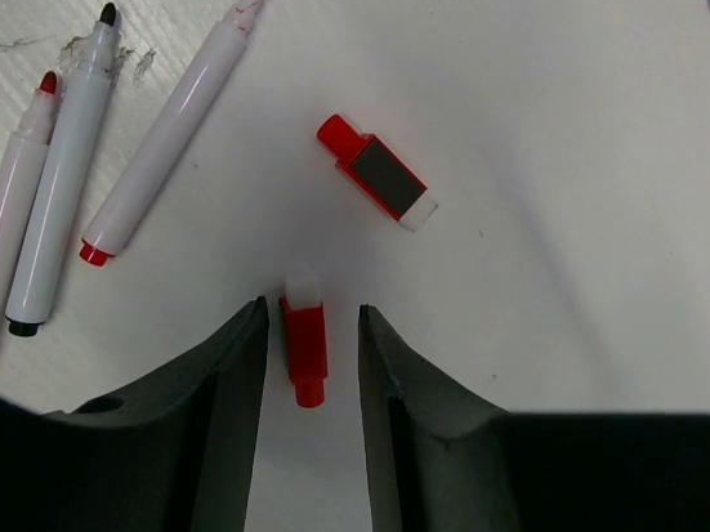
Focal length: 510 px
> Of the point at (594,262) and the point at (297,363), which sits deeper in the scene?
The point at (594,262)
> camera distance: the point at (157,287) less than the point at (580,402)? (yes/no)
Yes
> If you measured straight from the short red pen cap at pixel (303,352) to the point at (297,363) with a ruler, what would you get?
0.4 centimeters
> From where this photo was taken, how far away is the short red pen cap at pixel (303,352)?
14.9 centimeters
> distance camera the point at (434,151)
15.5 centimeters
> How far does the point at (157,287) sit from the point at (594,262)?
14.8 centimeters
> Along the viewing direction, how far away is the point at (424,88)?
14.9 centimeters
